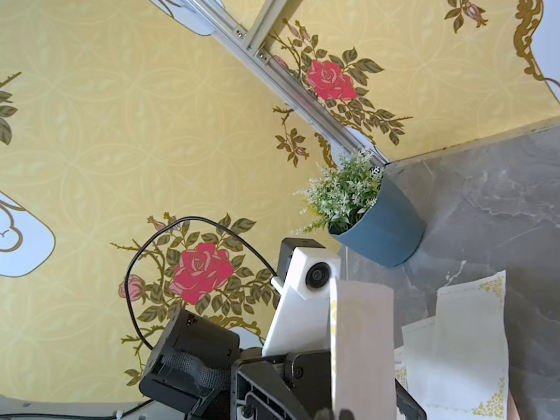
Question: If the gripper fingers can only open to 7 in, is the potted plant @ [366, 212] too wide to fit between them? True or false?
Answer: false

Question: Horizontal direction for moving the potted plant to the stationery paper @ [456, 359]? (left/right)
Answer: right

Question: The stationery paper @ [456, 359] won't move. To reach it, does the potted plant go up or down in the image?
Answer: down

